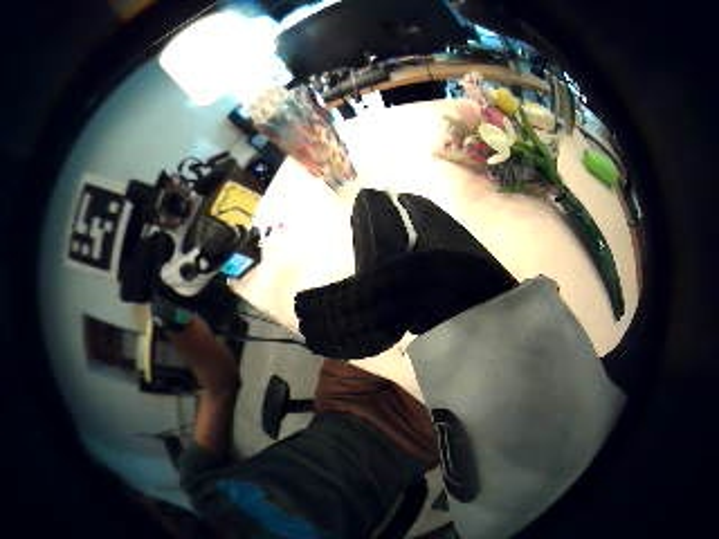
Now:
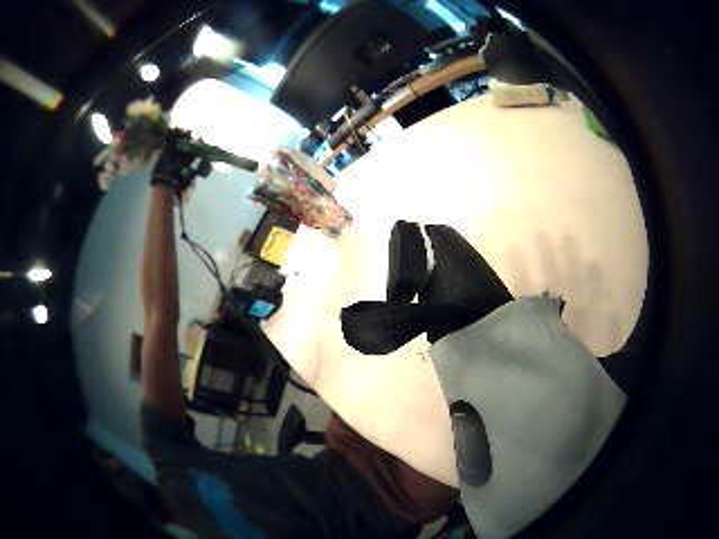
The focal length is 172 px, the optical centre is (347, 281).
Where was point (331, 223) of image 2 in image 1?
[338, 171]
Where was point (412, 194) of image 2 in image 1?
[429, 163]
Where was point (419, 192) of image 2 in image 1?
[436, 163]
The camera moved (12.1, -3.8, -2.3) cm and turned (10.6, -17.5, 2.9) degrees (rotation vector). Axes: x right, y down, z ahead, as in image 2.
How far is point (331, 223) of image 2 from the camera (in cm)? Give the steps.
In image 1: (338, 171)
Lens distortion: too large to triangulate
Depth by eye ≈ 40.5 cm
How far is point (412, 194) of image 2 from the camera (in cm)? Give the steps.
In image 1: (429, 163)
Lens distortion: too large to triangulate
Depth by eye ≈ 29.0 cm
